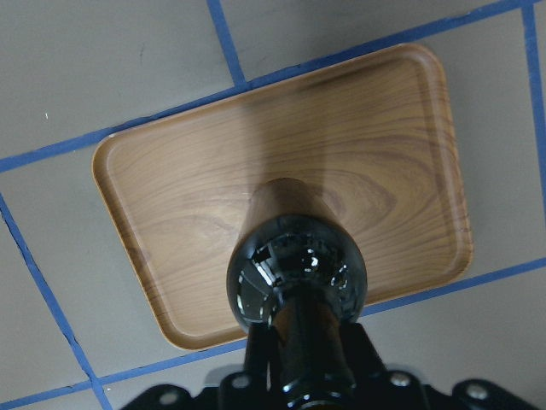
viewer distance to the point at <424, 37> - 32.8cm
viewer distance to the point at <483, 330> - 41.1cm
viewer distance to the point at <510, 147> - 35.5cm
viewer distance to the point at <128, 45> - 32.6cm
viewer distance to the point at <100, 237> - 37.3cm
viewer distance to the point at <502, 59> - 33.4cm
